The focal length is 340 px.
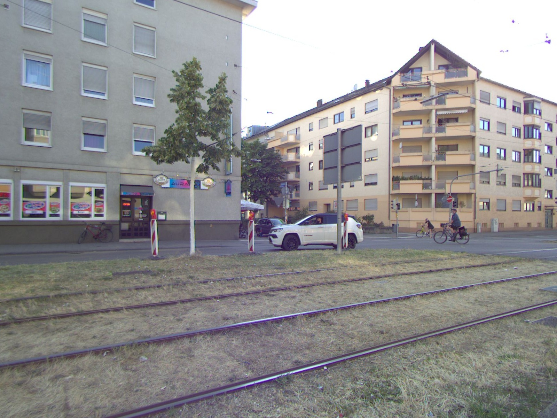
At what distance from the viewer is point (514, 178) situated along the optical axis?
1627 inches

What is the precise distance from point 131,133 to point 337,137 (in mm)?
12255

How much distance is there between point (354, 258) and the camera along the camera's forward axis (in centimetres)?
1051

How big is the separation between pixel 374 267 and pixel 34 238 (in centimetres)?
1612

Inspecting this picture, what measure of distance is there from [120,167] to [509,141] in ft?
138

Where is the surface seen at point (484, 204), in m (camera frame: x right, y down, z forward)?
(22.62, -0.46, 38.43)

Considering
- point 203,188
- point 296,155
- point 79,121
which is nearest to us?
point 79,121

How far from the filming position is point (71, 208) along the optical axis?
1725 cm

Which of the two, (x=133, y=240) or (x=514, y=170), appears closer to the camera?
(x=133, y=240)

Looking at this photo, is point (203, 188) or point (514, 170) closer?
point (203, 188)

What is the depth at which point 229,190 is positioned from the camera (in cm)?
2187

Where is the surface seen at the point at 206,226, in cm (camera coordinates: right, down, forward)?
(-447, 104, 2115)

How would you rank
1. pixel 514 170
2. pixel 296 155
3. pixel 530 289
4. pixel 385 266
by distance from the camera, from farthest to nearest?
pixel 296 155 → pixel 514 170 → pixel 385 266 → pixel 530 289

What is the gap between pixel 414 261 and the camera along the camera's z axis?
33.8 feet

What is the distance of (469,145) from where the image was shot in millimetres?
36464

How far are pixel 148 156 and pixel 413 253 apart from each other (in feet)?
29.9

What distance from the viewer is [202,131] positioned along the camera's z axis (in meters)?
9.24

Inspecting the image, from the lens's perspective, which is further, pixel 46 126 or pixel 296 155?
pixel 296 155

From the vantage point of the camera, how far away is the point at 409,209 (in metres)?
36.0

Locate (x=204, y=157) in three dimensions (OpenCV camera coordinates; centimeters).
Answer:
(-209, -139, 966)

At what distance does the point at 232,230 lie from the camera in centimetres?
2205

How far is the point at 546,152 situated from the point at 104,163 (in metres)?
52.0

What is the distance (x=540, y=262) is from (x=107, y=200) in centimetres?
1880
